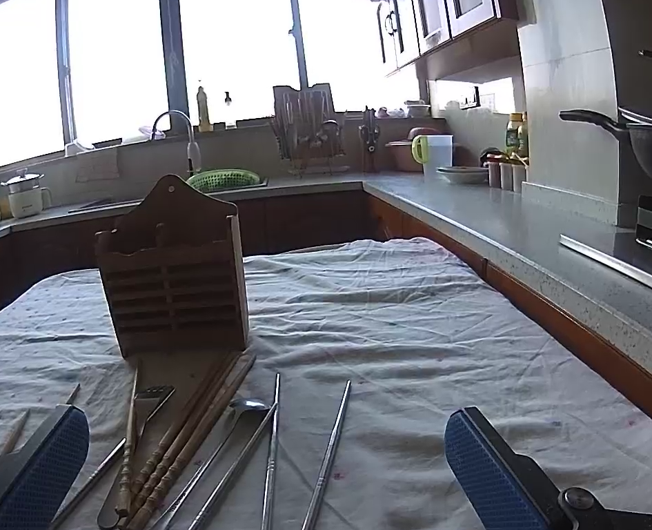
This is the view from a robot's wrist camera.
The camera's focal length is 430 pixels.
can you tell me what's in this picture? a kitchen with a cloth-covered surface holding a brown slatted holder and some wooden and metal utensils, with counters and bright windows behind and two blue gripper fingers in front.
Need depth of the slatted wooden utensil holder at <178, 281> from the camera. Report lengths in cm. 40 cm
Of the point at <146, 411> and the surface at <381, 278>, which has the smaller depth? the point at <146, 411>
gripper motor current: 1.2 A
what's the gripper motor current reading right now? 1.2 A
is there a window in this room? yes, there is
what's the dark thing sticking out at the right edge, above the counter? a pan with a black handle
